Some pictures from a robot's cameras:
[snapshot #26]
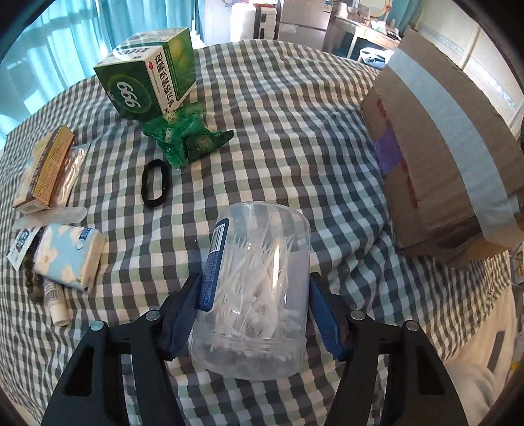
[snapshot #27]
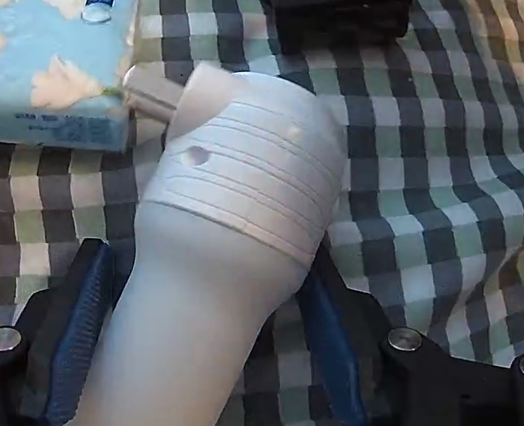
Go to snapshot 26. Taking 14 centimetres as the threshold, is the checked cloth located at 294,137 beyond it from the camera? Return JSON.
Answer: {"estimate": true}
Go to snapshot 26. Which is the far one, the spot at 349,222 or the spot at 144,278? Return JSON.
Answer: {"estimate": "spot at 349,222"}
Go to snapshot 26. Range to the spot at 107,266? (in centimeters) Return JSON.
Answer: {"estimate_cm": 13.2}
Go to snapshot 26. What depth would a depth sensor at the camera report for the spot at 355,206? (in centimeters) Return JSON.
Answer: {"estimate_cm": 16.8}
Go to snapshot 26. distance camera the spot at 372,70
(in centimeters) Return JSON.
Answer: {"estimate_cm": 28.5}
